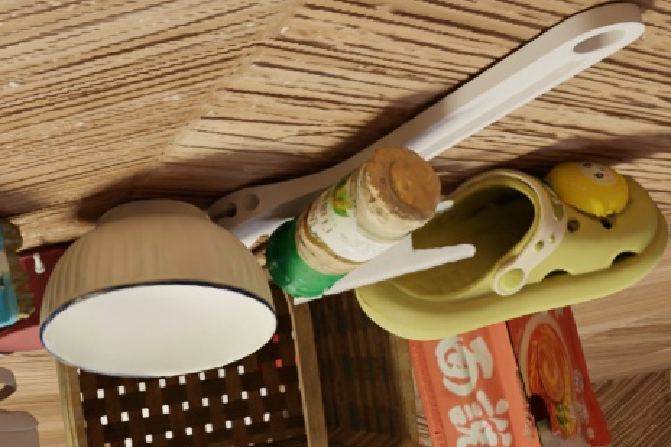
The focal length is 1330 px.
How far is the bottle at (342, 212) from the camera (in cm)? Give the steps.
Edges: (275, 284), (430, 165)
Physical size ≈ 9.3 cm
Size in pixels = √((430 − 275)² + (284 − 165)²) = 195 px
Distance from the camera = focal length × physical size ÷ size in pixels = 1330 × 9.3 ÷ 195 = 63.4 cm
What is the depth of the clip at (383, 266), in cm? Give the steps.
Edges: (294, 296), (475, 248)
Physical size ≈ 10.0 cm
Size in pixels = √((475 − 294)² + (296 − 248)²) = 187 px
Distance from the camera = focal length × physical size ÷ size in pixels = 1330 × 10.0 ÷ 187 = 71.1 cm
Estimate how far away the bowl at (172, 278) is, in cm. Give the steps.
Edges: (40, 315), (277, 315)
Physical size ≈ 12.0 cm
Size in pixels = 277 − 40 = 237 px
Distance from the camera = focal length × physical size ÷ size in pixels = 1330 × 12.0 ÷ 237 = 67.3 cm
